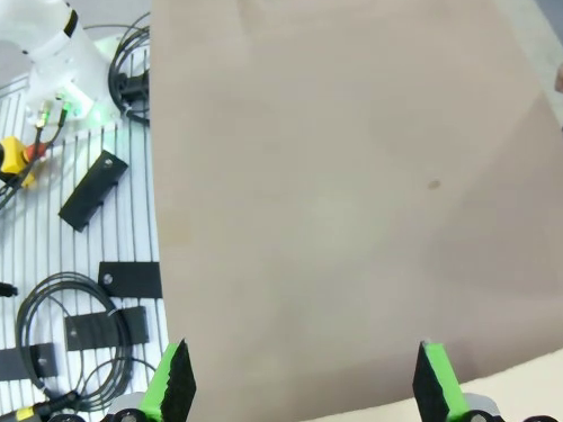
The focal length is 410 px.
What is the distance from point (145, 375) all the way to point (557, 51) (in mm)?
2157

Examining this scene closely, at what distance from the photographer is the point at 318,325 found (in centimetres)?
45.2

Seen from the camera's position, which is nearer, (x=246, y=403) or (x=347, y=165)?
(x=246, y=403)

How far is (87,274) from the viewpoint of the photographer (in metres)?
0.647

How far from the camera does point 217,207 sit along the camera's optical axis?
508 mm

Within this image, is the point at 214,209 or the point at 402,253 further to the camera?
the point at 214,209

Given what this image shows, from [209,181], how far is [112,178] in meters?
0.268

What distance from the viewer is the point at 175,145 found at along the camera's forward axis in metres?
0.543

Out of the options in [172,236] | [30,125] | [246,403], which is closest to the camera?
[246,403]

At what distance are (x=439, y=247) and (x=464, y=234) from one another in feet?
0.123

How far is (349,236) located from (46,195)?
1.930ft

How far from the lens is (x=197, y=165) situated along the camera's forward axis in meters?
0.529

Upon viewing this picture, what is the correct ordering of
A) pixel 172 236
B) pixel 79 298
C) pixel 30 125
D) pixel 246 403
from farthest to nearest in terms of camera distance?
1. pixel 30 125
2. pixel 79 298
3. pixel 172 236
4. pixel 246 403

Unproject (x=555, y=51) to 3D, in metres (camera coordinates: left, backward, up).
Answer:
(-1.348, -1.589, 0.815)

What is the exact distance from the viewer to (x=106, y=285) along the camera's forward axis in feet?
2.038

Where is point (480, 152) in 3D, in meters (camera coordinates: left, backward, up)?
(-0.267, -0.503, 0.082)

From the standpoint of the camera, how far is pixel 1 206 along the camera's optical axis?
0.660 m

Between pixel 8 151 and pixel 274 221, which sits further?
pixel 8 151

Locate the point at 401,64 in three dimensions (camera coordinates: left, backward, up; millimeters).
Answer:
(-175, -557, 216)

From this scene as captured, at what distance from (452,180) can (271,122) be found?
0.249 meters

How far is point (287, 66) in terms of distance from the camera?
56.9cm

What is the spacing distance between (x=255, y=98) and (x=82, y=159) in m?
0.390

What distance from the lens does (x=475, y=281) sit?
45.0 centimetres
